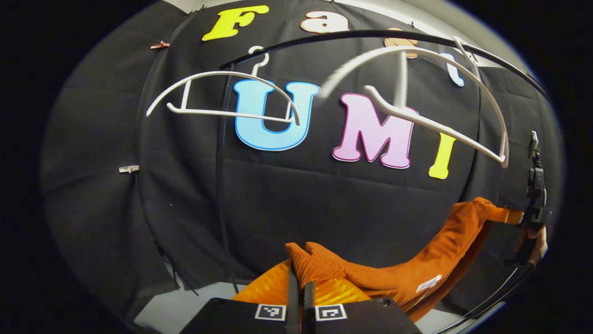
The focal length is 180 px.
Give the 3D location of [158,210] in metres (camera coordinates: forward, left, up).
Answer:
(0.710, 0.749, -0.251)

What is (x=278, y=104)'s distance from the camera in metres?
0.606

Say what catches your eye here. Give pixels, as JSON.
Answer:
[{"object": "orange knit garment", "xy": [417, 263]}, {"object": "black rail", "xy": [367, 34]}, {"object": "pale floor strip", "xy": [180, 307]}, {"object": "black cable", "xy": [478, 307]}, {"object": "bare white hanger", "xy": [417, 91]}]

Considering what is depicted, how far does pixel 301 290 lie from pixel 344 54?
2.711ft

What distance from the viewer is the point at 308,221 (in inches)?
27.78

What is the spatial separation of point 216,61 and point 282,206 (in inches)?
30.63

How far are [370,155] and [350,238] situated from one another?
0.432 meters

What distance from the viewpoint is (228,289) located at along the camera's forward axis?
0.871m

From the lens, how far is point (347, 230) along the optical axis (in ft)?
2.333

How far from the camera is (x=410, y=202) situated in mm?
680

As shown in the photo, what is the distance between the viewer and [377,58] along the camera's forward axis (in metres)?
0.581

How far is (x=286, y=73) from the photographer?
59.9 cm

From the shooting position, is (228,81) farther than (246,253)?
No

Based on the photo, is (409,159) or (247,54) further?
(409,159)

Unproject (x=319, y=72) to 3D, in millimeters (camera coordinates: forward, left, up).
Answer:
(599, -89, 424)

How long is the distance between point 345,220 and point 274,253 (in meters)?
0.391

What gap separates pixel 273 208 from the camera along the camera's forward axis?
0.698m

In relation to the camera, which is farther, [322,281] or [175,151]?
[175,151]
